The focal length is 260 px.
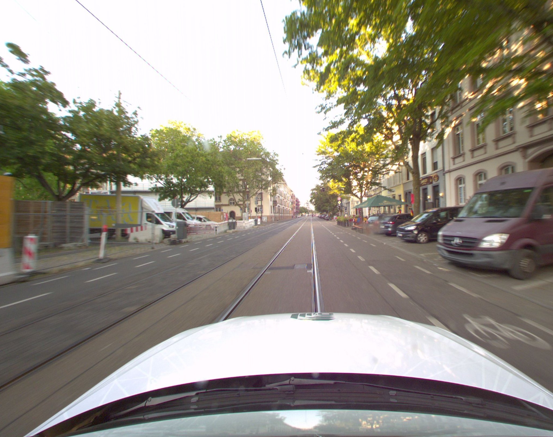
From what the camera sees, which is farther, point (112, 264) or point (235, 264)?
point (112, 264)

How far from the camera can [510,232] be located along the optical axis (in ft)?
17.1

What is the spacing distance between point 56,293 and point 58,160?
12202 mm

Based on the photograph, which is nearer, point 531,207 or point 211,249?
point 531,207

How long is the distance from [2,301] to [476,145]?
21531 mm

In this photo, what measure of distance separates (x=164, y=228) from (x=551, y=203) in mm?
21634

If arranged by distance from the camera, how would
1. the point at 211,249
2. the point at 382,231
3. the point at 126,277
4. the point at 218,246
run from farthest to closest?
1. the point at 382,231
2. the point at 218,246
3. the point at 211,249
4. the point at 126,277

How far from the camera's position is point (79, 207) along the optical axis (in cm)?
1576

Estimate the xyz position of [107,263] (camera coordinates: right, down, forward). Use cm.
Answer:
(-663, 176, 1139)

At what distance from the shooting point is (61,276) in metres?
9.13

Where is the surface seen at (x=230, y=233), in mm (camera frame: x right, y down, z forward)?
(-4593, 1536, 28103)

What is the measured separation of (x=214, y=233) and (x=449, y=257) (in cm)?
2093

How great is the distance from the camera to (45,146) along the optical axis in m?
13.9

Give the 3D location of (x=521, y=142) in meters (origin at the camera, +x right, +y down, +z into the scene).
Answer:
(12.15, -3.74, 11.48)

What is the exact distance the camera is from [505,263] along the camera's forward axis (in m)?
5.21

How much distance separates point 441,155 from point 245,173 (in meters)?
42.2

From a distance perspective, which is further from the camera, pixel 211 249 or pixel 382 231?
pixel 382 231

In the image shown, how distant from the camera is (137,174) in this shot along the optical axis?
18.6 metres

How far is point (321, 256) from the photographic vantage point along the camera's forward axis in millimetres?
9464

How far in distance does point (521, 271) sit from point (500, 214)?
4.43ft

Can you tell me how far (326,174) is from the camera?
3129 centimetres

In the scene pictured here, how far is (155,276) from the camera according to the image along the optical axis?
7786 millimetres

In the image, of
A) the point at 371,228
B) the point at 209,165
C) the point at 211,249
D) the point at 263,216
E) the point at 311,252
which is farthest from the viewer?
the point at 263,216
